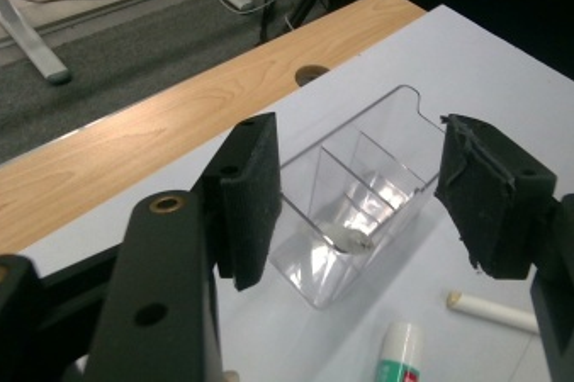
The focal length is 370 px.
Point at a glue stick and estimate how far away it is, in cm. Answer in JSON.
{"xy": [399, 360], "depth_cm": 22.4}
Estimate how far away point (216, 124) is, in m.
0.37
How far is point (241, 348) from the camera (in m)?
0.24
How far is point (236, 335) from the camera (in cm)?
24.1
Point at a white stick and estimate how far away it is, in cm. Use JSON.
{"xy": [464, 303], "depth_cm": 26.6}
